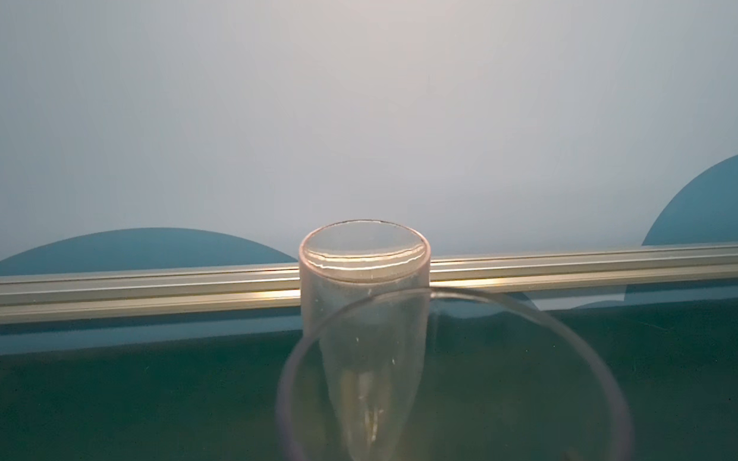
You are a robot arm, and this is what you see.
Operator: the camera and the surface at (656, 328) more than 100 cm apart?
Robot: No.
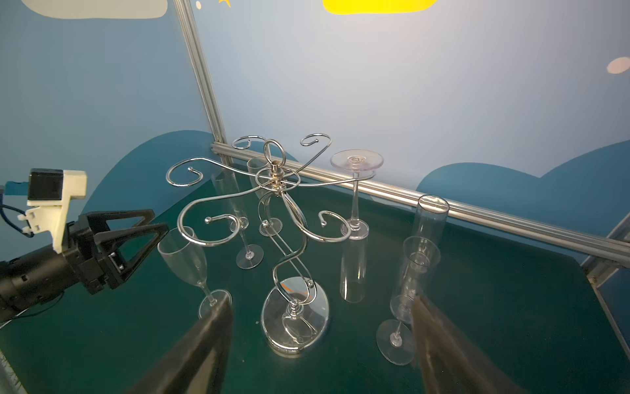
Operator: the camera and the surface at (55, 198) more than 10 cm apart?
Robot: Yes.
